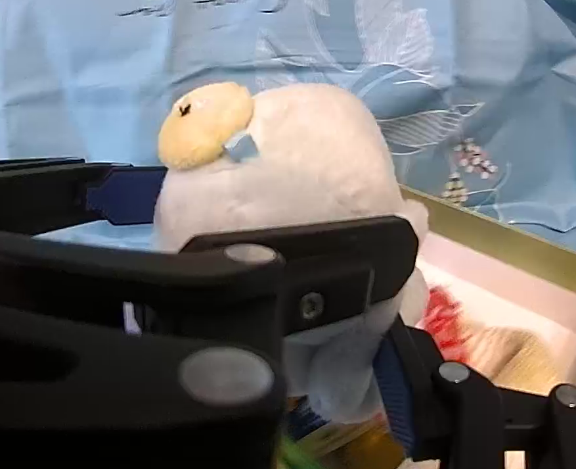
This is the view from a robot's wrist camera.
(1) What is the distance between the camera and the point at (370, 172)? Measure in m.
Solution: Close to 0.089 m.
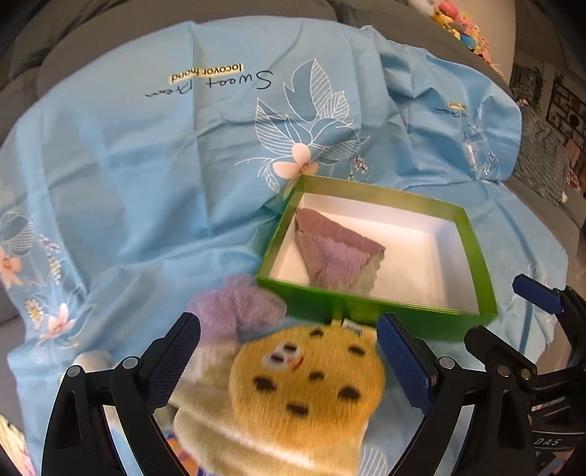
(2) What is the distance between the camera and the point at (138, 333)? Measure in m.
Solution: Close to 0.234 m.
